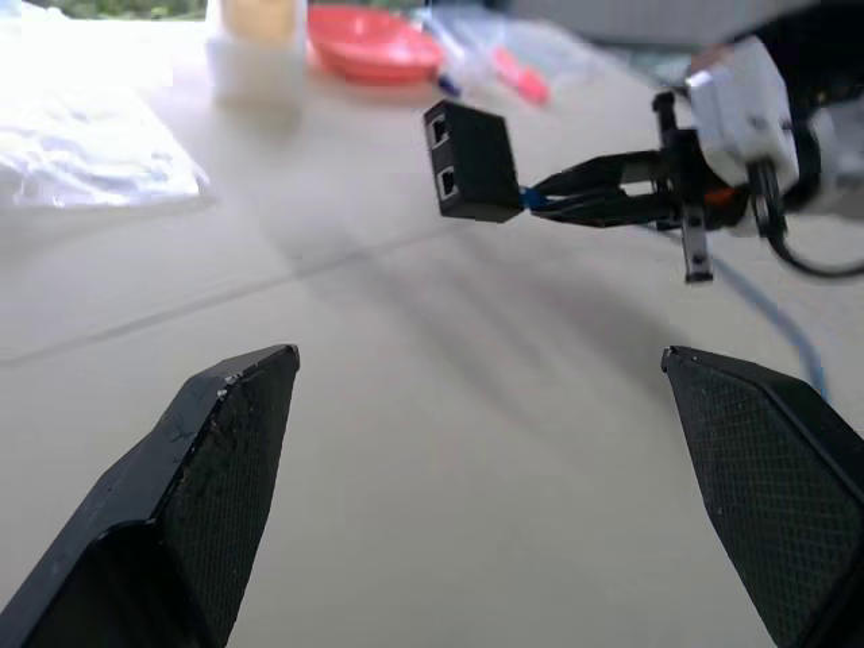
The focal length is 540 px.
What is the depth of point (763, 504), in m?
0.071
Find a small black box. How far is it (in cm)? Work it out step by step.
Pixel: (466, 138)
Edge pixels: (462, 106), (483, 220)
Apparent size = √((483 − 462)² + (220 − 106)²) = 116 px
Actual size ≈ 5.6 cm
Depth = focal length × actual size ÷ apparent size = 540 × 5.6 ÷ 116 = 26.1 cm
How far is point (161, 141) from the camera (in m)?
0.344
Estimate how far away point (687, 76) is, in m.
0.251
